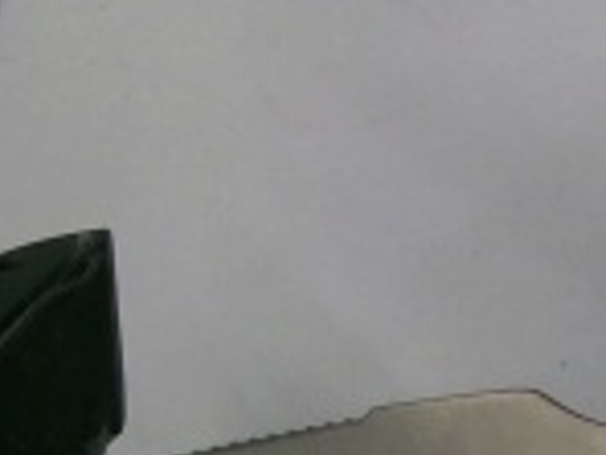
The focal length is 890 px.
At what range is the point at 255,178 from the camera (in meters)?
0.17

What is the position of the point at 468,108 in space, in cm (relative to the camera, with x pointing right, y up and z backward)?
(3.2, 2.3, -16.9)

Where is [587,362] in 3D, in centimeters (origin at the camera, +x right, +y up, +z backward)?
(4.3, -2.1, -13.2)

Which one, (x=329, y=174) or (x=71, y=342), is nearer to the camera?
(x=71, y=342)

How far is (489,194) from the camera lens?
15.5 centimetres

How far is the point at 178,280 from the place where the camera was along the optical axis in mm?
163

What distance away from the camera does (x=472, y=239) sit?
0.494 ft

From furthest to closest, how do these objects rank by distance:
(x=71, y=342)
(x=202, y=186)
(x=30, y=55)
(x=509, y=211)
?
1. (x=30, y=55)
2. (x=202, y=186)
3. (x=509, y=211)
4. (x=71, y=342)

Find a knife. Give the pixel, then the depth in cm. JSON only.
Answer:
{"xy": [472, 448], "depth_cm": 12.9}

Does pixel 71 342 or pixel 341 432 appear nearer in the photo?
pixel 71 342

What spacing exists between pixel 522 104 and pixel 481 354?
0.175ft

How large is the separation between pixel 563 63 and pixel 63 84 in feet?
0.36

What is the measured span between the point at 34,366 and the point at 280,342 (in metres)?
0.07

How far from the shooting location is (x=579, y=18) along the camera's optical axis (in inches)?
6.90

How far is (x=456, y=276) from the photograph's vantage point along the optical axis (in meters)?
0.15

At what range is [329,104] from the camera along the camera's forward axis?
17.9cm

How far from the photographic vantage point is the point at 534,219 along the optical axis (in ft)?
0.49

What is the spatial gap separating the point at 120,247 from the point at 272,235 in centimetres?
2.9
